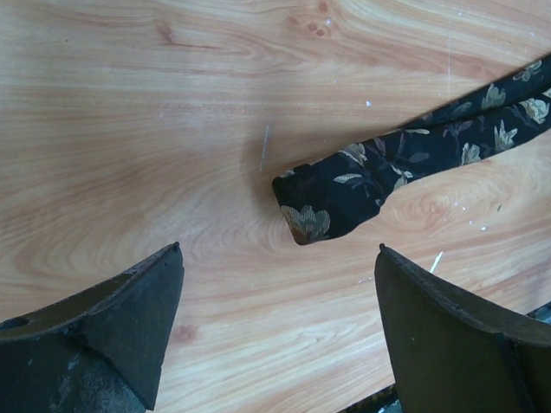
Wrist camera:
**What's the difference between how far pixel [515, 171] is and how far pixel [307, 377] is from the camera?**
~7.2 centimeters.

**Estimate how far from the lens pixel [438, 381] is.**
~9.0 centimeters.

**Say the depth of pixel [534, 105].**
~28.9 centimeters.

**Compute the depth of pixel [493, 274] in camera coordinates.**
~37.2 centimeters.

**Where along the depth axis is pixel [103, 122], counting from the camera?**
~14.5 centimeters.

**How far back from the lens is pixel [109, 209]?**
~15.6 centimeters.

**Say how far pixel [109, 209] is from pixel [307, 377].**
~18.3 centimeters.

